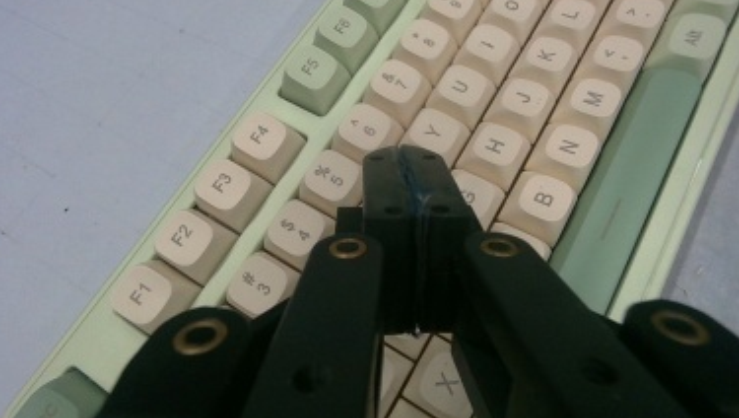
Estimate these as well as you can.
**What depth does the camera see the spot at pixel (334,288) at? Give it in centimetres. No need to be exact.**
7 centimetres

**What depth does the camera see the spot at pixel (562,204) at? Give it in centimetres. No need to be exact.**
12 centimetres

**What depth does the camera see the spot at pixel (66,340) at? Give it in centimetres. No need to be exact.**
13 centimetres

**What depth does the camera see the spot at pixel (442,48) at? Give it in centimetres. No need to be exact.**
14 centimetres

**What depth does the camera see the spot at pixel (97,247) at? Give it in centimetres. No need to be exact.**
17 centimetres

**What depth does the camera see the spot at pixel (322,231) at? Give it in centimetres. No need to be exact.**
12 centimetres

